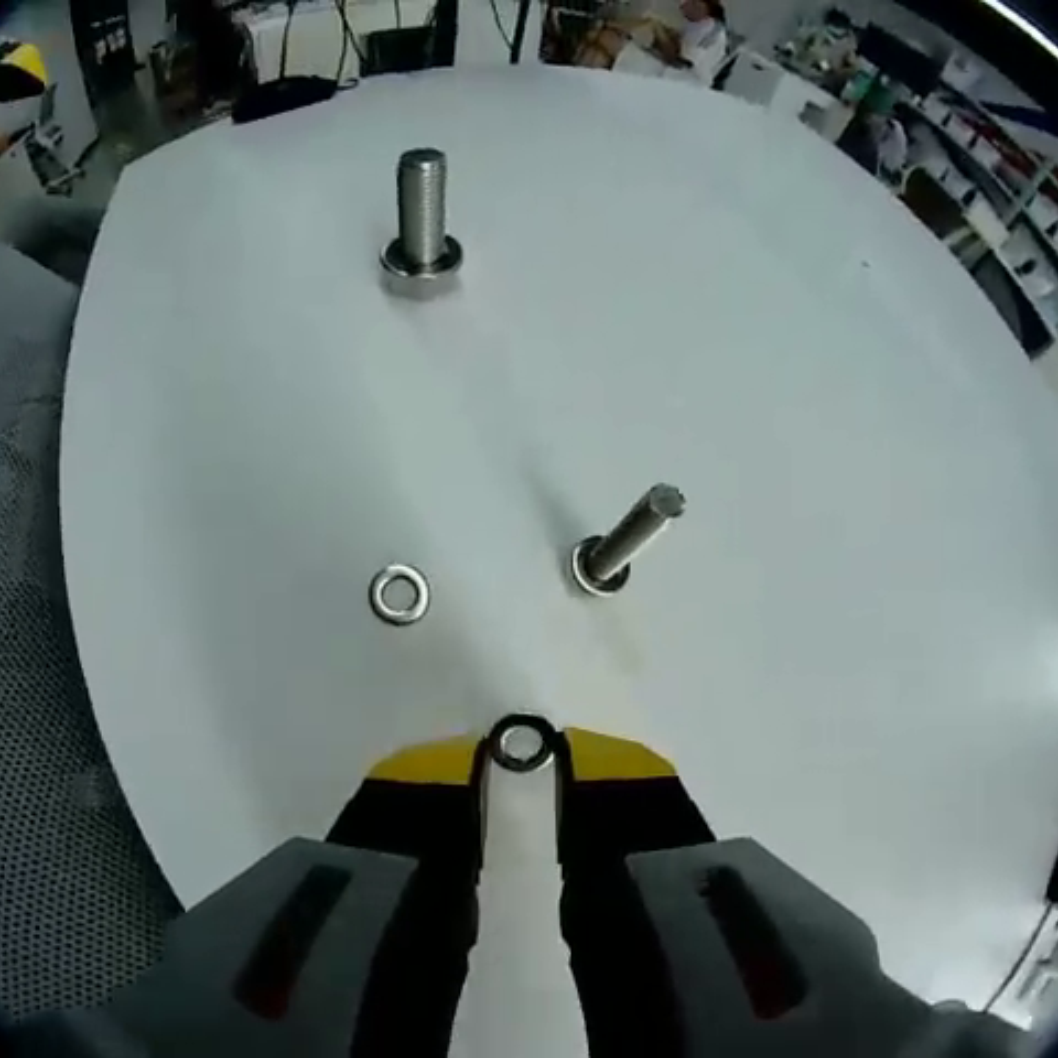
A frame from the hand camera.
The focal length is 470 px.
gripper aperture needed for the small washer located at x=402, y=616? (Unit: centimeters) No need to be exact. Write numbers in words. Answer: Two centimetres
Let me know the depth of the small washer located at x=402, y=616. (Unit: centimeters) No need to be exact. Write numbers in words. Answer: Fourteen centimetres
